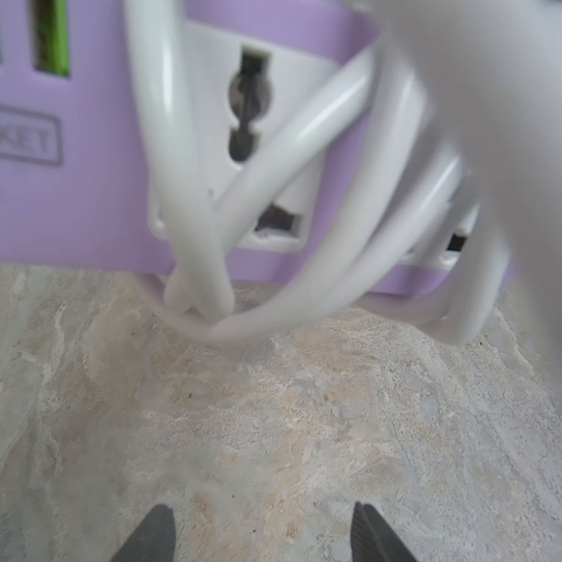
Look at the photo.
What's the sideways correction so the jaws line up with the small lilac plastic power strip @ column 35, row 195? Give it in centimetres. Use a full sentence.
Answer:
The side offset from the fingertips to the small lilac plastic power strip @ column 35, row 195 works out to 4 centimeters to the left.
Should the arm shift up or down, in the image from its camera, to be aimed at the small lilac plastic power strip @ column 35, row 195? Use a full sentence.
Answer:
To be aimed dead at the small lilac plastic power strip @ column 35, row 195, I should move in my camera view up.
Work out how far the small lilac plastic power strip @ column 35, row 195 is from the camera's viewpoint. Give it in centimetres. Use a full sentence.
Answer:
The depth of the small lilac plastic power strip @ column 35, row 195 is 6 centimeters.
